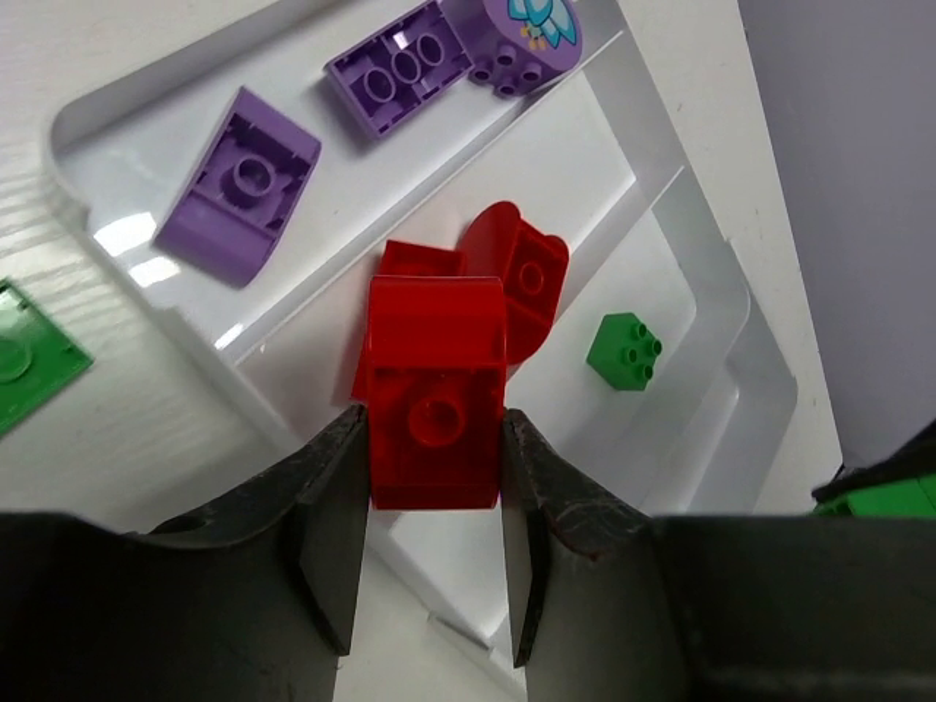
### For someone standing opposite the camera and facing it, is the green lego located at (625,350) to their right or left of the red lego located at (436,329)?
Left.

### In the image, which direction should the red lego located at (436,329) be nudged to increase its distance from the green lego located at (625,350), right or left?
Left.

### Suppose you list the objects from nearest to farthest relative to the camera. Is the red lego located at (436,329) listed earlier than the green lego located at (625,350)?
Yes.

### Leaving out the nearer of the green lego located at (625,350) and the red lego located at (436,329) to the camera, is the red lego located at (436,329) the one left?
No.

